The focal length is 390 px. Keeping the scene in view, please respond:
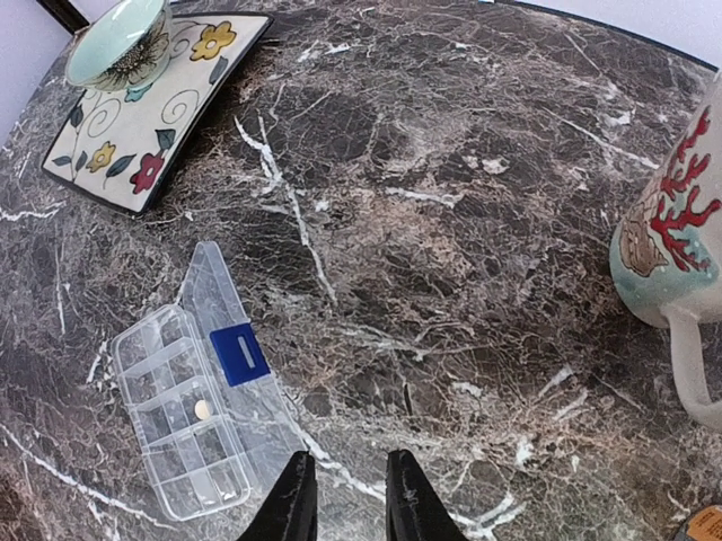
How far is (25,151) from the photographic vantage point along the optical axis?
0.36m

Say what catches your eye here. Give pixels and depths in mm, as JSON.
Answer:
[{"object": "pill", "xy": [203, 409], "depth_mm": 214}]

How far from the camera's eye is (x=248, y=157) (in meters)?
0.26

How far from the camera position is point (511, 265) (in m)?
0.20

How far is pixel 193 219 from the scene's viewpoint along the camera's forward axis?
0.26 metres

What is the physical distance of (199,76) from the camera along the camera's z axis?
0.29 m

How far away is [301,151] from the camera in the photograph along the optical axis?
251 millimetres

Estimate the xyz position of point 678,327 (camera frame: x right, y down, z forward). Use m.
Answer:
(0.142, 0.024, 0.125)

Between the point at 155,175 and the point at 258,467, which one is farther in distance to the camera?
the point at 155,175

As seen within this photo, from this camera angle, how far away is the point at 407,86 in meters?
0.25

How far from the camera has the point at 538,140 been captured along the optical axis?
21.6cm

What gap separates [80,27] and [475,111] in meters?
0.68

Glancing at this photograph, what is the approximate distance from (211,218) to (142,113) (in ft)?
0.48

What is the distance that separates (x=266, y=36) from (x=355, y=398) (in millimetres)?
305

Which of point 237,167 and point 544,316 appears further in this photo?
point 237,167

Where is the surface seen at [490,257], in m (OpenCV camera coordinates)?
(0.077, -0.008, 0.204)

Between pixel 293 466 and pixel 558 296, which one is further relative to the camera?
pixel 558 296

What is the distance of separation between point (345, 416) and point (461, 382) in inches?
2.53
